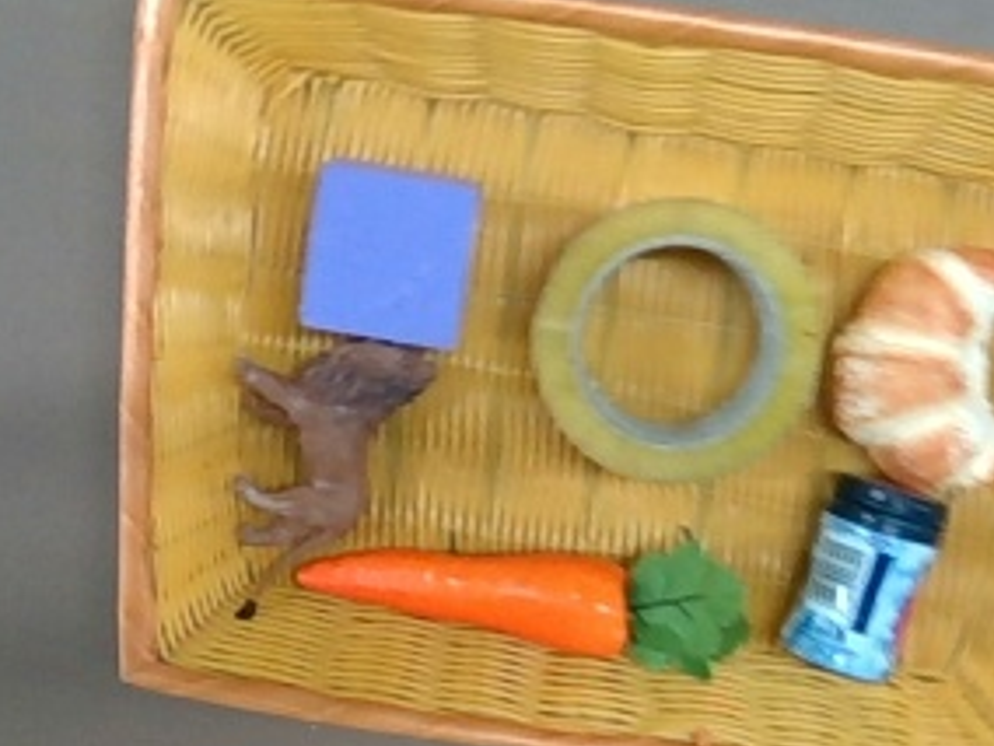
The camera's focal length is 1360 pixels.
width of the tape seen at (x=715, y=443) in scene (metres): 0.113
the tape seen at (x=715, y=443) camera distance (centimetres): 54.8
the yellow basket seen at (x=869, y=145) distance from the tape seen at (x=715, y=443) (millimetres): 132
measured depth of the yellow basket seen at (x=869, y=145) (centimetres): 53.5
